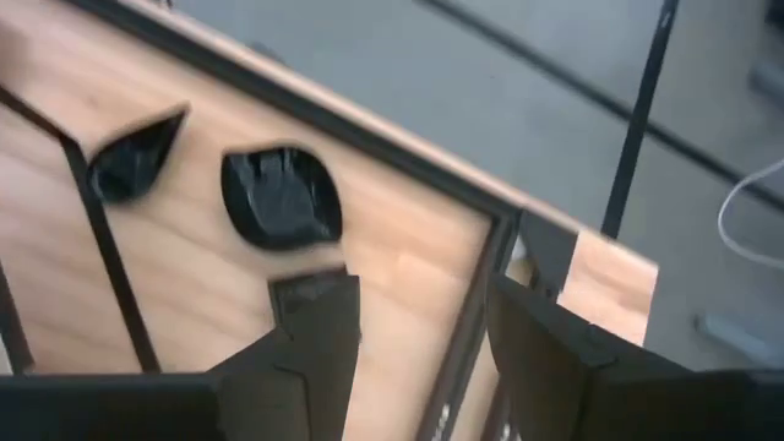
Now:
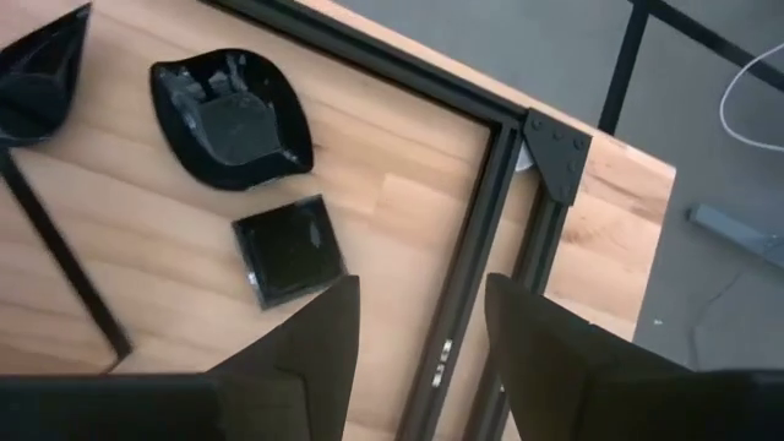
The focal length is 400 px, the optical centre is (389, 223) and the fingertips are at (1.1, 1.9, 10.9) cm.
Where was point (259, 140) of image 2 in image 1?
[298, 215]
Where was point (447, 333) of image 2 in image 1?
[447, 398]
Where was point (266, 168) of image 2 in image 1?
[301, 237]
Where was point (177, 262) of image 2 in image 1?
[216, 309]
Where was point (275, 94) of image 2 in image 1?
[316, 181]
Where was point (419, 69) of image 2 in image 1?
[434, 167]
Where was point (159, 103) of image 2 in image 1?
[226, 181]
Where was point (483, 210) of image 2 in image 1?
[482, 288]
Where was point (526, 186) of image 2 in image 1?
[521, 272]
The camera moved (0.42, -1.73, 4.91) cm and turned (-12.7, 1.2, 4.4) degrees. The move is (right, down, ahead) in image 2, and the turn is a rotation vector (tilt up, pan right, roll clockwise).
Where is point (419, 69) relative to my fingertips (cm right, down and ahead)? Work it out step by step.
Match in image 1: (434, 167)
Lens distortion: small
Corrected for the turn = (434, 167) rotated by (12.7, -1.2, -4.4) degrees = (420, 69)
Disparity in x = 420 - 419 = 1 px, too small to triangulate
Depth by eye ≈ 29.6 cm
Right of the camera = (x - centre x) · depth / focal length = (419 - 389) · 29.6 / 400 = 2.2 cm
Down from the camera = (y - centre y) · depth / focal length = (69 - 223) · 29.6 / 400 = -11.4 cm
From the fingertips = (right, down, depth) - fingertips = (2.2, -11.4, 29.6) - (1.1, 1.9, 10.9) = (1.1, -13.3, 18.7) cm
Between the fingers? no
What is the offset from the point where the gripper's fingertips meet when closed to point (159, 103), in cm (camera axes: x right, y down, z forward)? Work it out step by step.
Match in image 1: (226, 181)
Lens distortion: small
Corrected for the turn = (226, 181) rotated by (12.7, -1.2, -4.4) degrees = (202, 101)
Disparity in x = 202 - 159 = 43 px
Pixels from centre = 202 - 389 = -187 px
Depth = (focal length · move right - pixels from centre · move ahead) / disparity = (400 · 0.42 - (-187) · 4.91) / 43 = (168 - (-918.17)) / 43 = 1086.17 / 43 = 25.3 cm
Right of the camera ≈ -14.7 cm
Down from the camera ≈ -7.7 cm
From the fingertips = (right, down, depth) - fingertips = (-14.7, -7.7, 25.3) - (1.1, 1.9, 10.9) = (-15.8, -9.6, 14.4) cm
Between the fingers? no
